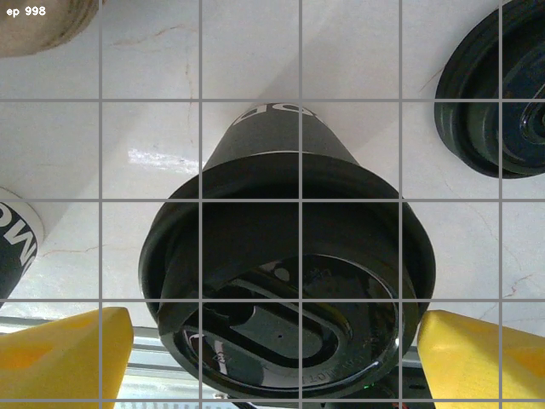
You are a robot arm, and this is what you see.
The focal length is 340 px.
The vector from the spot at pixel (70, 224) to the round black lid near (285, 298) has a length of 19.7 cm.
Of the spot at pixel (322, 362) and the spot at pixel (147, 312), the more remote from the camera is the spot at pixel (147, 312).
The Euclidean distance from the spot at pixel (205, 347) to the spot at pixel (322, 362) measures 3.4 cm.
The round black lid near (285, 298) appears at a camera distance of 8.1 cm.
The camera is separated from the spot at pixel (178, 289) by 7.7 cm.
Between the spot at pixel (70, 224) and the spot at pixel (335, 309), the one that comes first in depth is the spot at pixel (335, 309).
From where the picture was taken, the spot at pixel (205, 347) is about 9.5 cm away.
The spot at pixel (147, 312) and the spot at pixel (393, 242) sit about 23.8 cm from each other.
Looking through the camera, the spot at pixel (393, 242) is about 8.6 cm away.
